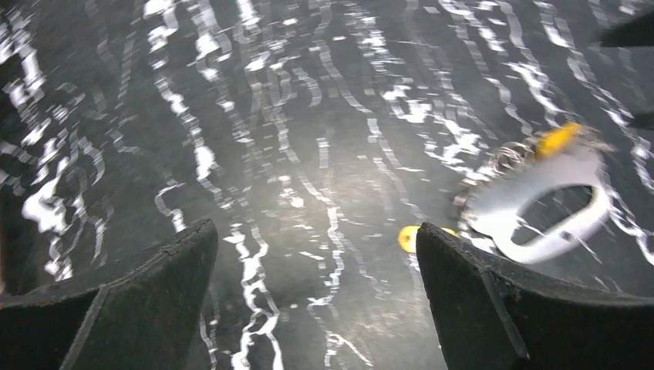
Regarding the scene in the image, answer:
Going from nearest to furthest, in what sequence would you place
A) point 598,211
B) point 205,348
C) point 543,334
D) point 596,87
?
1. point 543,334
2. point 205,348
3. point 598,211
4. point 596,87

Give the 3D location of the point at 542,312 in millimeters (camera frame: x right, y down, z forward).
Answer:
(44, 25, 65)

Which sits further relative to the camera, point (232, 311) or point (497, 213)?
point (497, 213)

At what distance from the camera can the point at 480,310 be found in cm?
9.0

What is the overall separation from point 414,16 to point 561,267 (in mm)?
270

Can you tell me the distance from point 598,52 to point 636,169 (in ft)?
0.415

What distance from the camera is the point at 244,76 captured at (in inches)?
11.72

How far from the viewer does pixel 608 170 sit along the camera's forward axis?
313mm

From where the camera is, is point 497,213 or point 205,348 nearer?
point 205,348

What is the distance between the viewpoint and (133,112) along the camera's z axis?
0.922ft

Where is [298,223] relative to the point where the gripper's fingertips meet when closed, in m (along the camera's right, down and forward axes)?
(-0.016, 0.012, 0.125)

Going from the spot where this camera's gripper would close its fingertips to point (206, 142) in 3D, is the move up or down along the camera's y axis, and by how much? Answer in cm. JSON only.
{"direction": "up", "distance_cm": 5.6}

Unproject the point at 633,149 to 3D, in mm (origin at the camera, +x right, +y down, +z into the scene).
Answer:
(304, -37, 320)

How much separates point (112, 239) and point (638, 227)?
1.499 ft

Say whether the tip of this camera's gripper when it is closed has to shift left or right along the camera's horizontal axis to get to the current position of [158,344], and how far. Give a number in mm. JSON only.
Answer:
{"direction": "left", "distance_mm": 45}

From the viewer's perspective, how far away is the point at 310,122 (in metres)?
0.294

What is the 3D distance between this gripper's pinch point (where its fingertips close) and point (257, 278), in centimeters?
13.3

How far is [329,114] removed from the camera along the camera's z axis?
0.298 meters

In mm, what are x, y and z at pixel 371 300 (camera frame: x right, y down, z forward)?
(40, 90, 266)

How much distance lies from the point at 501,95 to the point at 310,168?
0.657 ft

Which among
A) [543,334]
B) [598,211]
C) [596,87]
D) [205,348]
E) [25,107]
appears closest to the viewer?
[543,334]

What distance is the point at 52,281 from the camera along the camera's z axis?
24.7 cm

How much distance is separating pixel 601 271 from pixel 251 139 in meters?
0.328

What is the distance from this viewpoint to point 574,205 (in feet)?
0.989

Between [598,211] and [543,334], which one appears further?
[598,211]

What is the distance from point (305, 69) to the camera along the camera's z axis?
0.305 meters

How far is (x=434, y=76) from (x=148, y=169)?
0.270 m
